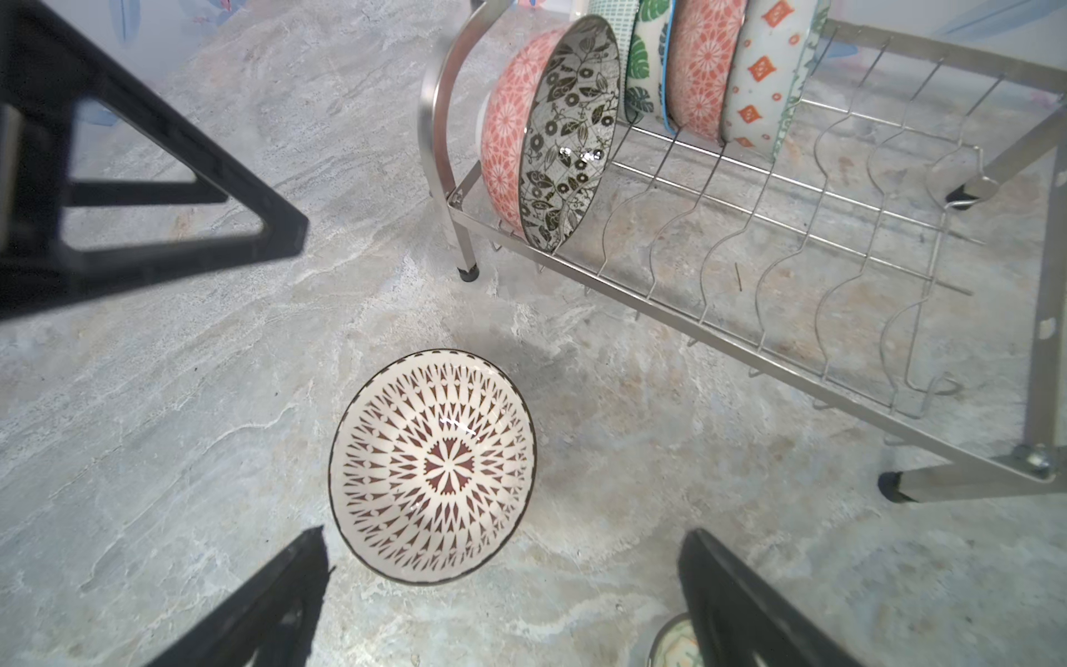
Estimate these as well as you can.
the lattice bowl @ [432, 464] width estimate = 11.5 centimeters
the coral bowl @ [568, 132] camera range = 26.3 centimeters
